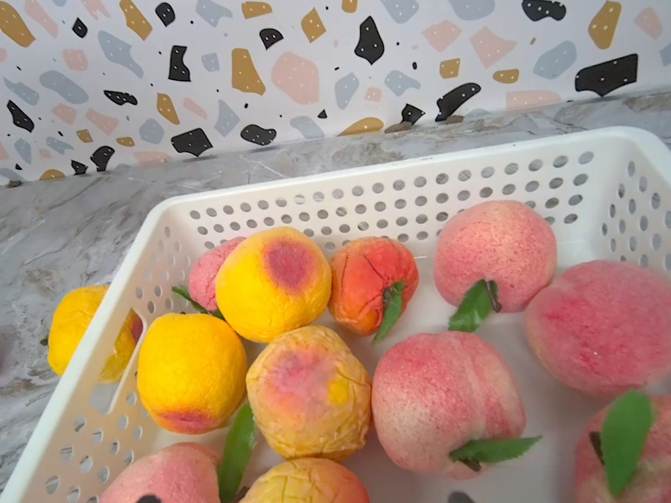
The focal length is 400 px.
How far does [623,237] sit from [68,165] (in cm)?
69.7

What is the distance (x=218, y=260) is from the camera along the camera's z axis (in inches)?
11.74

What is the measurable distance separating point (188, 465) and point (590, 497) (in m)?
0.18

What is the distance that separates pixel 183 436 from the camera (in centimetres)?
26.0

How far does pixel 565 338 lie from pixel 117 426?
255mm

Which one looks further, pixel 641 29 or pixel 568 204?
pixel 641 29

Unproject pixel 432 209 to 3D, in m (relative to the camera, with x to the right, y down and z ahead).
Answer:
(0.069, -0.028, 0.306)

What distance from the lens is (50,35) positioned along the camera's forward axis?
19.32 inches

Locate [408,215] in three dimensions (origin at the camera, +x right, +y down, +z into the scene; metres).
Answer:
(0.053, -0.024, 0.312)

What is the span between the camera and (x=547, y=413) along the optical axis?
235 millimetres

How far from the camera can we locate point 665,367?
0.661 ft

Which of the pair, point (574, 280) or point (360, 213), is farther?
point (360, 213)

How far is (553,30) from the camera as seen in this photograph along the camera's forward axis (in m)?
0.45

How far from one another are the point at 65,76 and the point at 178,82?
156 millimetres

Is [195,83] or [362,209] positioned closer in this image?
[362,209]

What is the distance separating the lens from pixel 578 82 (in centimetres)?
47.4

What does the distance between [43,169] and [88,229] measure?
24.4 cm

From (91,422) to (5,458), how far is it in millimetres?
141

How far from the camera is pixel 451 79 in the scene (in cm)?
48.4

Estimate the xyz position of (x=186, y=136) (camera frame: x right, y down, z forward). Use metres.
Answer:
(-0.209, -0.147, 0.562)

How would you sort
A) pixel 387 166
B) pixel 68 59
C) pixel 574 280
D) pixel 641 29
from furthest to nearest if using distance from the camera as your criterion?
pixel 68 59
pixel 641 29
pixel 387 166
pixel 574 280

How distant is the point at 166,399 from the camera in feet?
0.72

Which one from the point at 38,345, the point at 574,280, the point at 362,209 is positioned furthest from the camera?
the point at 38,345
